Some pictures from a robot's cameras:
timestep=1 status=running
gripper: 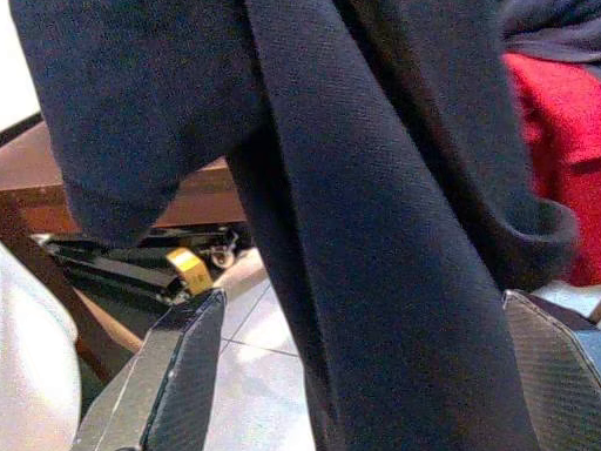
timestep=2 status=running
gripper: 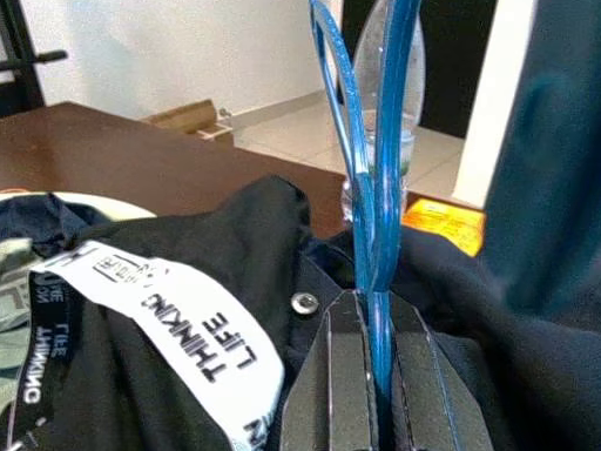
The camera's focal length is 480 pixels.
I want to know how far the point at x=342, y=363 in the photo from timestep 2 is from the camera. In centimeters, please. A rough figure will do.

8 centimetres.

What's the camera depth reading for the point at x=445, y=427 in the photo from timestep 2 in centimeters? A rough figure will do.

7 centimetres.

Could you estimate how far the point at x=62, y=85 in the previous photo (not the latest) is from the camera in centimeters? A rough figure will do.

13 centimetres.

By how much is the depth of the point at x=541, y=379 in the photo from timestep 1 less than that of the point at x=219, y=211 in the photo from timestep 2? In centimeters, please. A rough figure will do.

15 centimetres.

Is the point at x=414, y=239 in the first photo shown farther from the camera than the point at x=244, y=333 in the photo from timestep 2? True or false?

False.

